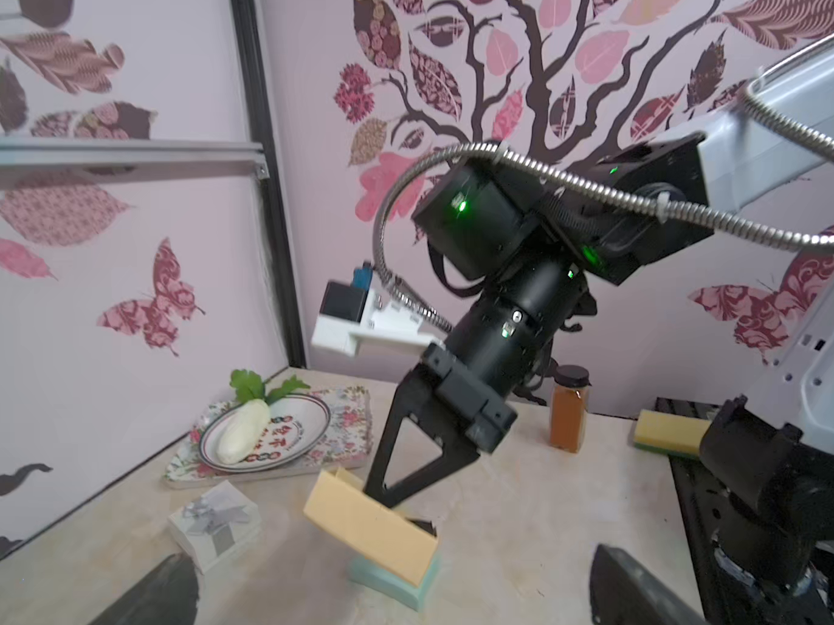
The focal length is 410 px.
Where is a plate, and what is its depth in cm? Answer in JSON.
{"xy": [301, 414], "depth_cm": 69.0}
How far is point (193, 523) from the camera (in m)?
0.439
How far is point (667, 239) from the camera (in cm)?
24.0
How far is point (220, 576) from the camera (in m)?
0.426
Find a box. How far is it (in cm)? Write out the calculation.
Location: (216, 525)
Edges: (199, 497), (237, 554)
Span in pixels = √((237 − 199)² + (554 − 497)²) = 69 px
Actual span ≈ 7.5 cm
Distance from the camera = focal length × actual span / span in pixels = 410 × 7.5 / 69 = 44.6 cm
